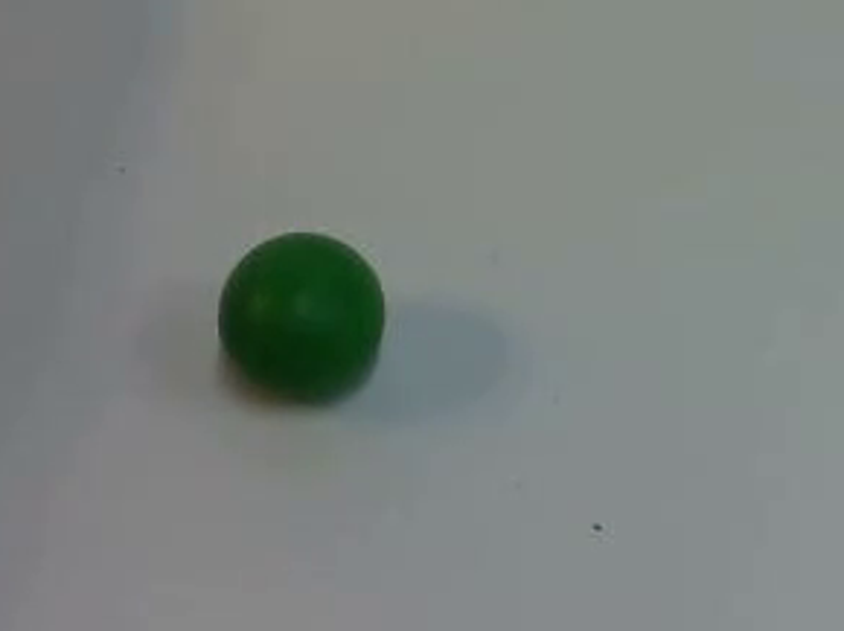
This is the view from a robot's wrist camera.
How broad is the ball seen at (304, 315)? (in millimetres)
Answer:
42 mm
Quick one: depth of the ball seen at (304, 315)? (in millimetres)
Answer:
453 mm
